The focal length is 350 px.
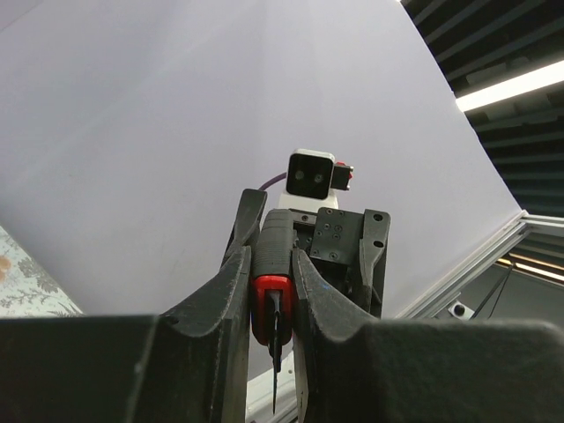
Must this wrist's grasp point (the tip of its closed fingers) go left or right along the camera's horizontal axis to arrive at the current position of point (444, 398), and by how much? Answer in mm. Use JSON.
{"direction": "right", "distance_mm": 16}

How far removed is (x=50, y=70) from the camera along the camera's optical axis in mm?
706

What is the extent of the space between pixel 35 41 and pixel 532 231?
3.896 feet

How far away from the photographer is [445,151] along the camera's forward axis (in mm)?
811

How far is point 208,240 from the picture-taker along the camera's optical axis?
77.2 cm

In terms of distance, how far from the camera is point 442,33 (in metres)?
2.403

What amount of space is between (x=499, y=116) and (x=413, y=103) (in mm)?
2110

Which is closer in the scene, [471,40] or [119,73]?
[119,73]

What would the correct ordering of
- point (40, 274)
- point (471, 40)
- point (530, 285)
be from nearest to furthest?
point (40, 274)
point (471, 40)
point (530, 285)

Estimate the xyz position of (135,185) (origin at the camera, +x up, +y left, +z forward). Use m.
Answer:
(0.063, 0.301, 0.742)

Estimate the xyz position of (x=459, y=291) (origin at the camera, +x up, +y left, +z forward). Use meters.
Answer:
(-0.186, -0.448, 0.832)

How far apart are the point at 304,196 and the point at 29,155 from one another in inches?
26.47

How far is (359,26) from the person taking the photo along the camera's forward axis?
2.496 ft

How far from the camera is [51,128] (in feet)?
2.346

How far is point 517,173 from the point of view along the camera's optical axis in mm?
2577

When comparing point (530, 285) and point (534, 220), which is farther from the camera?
point (530, 285)

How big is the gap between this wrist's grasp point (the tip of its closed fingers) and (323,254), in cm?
14.1

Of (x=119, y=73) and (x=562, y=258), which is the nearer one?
(x=119, y=73)

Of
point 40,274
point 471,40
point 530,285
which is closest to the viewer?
point 40,274

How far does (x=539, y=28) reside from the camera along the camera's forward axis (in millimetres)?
1884

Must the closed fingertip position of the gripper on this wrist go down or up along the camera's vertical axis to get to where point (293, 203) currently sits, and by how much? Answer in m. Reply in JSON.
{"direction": "up", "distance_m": 0.029}

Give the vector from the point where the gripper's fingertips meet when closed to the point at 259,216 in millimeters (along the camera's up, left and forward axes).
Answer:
(17, 11, 134)

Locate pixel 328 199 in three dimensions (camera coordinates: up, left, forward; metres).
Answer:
(0.014, -0.050, 0.329)

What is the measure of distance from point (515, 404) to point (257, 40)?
0.812 meters

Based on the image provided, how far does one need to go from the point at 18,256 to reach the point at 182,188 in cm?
33.7

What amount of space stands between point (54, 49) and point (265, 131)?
466 mm

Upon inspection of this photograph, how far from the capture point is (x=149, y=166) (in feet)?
2.433
